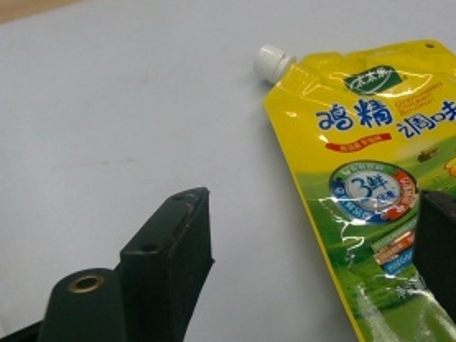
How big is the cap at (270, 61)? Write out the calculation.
Real size ≈ 2.1 cm
Edges: (260, 76), (280, 49)
Size in the image = √((280 - 260)² + (76 - 49)²) = 34 px
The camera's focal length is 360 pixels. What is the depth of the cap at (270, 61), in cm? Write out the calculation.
Depth = focal length · real size / size in the image = 360 · 2.1 / 34 = 22.2 cm
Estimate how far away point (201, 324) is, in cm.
15.1
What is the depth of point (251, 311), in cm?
15.5
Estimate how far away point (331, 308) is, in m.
0.157
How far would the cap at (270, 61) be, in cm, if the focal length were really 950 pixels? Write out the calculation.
Depth = focal length · real size / size in the image = 950 · 2.1 / 34 = 58.7 cm
